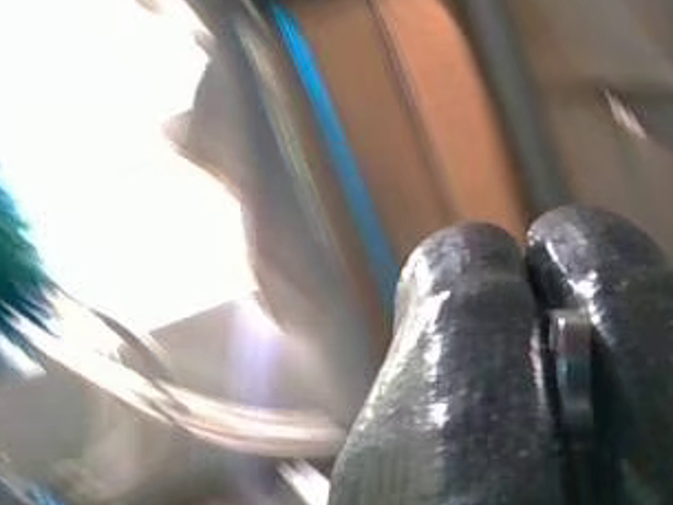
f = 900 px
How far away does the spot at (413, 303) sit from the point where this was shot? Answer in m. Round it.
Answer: 0.08 meters.
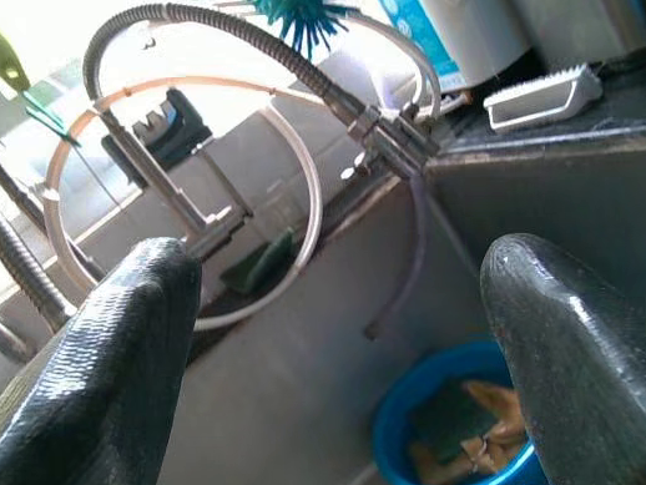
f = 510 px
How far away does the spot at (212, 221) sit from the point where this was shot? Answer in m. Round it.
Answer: 0.44 meters.
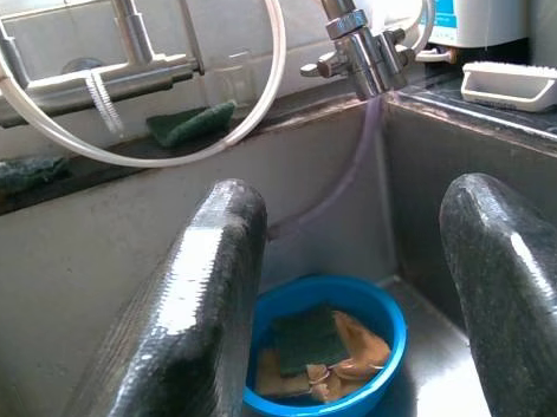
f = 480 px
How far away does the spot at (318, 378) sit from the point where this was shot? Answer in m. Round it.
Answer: 0.40 meters.
